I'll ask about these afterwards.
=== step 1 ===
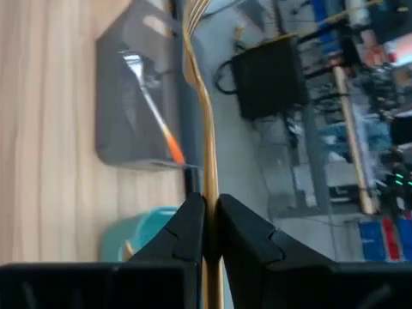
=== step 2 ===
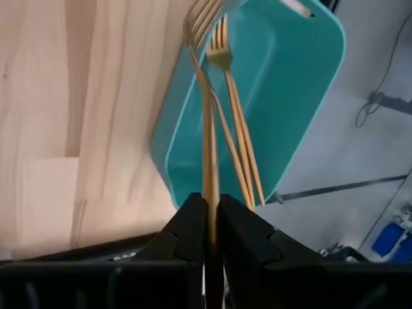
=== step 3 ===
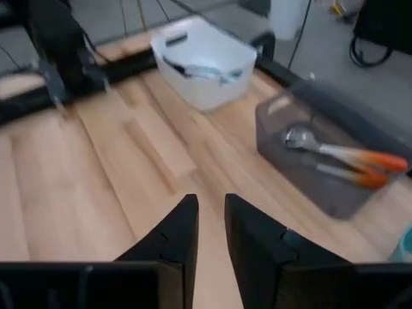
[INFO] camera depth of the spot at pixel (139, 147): 0.49 m.
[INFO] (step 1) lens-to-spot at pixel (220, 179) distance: 2.09 m.
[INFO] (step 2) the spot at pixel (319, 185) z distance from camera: 2.62 m.
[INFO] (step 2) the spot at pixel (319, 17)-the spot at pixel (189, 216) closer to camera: The spot at pixel (189, 216).
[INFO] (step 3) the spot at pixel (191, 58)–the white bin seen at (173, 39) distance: 0.06 m.
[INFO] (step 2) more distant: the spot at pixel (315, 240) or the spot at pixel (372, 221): The spot at pixel (372, 221).
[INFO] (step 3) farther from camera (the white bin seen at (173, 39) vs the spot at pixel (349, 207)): The white bin seen at (173, 39).
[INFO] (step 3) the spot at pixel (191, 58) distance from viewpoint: 0.62 m.
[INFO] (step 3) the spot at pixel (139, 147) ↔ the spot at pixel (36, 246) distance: 0.22 m.
